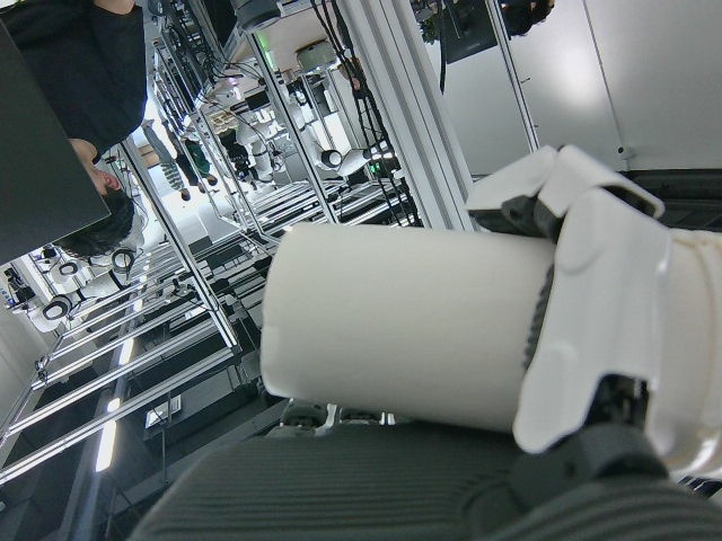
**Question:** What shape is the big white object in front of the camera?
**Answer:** It is roughly a cylinder with rounded edges.

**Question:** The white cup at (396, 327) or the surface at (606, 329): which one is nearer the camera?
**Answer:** Looks like the surface at (606, 329).

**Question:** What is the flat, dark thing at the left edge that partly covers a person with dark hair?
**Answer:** It looks like a dark flat panel, perhaps a monitor.

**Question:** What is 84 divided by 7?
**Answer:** 12

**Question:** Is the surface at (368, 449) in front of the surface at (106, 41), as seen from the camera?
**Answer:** Yes

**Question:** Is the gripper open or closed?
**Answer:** Closed around a white object

